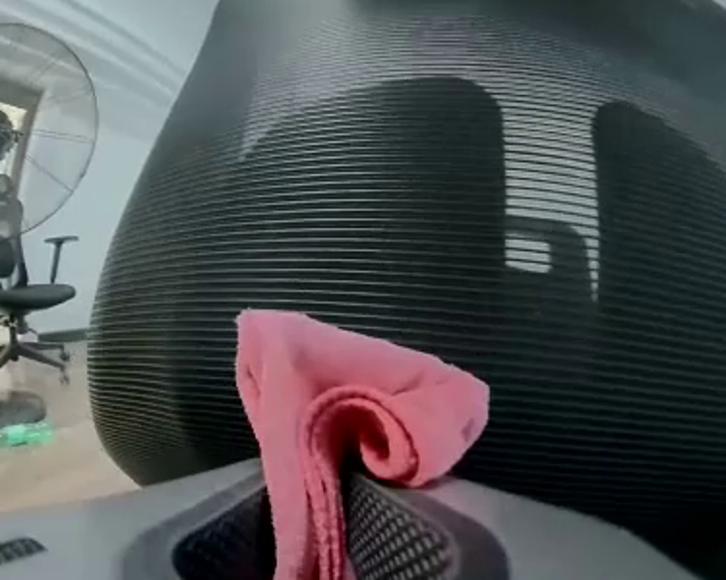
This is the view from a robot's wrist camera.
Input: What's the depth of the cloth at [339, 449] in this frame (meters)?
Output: about 0.089 meters
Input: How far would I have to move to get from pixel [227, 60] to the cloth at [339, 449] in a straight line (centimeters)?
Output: about 26.0 centimeters
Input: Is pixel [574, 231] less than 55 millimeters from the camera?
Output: no
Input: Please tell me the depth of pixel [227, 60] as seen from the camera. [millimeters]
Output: about 176 millimeters
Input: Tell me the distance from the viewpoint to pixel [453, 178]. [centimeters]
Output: about 12.5 centimeters
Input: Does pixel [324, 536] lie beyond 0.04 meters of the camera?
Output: yes
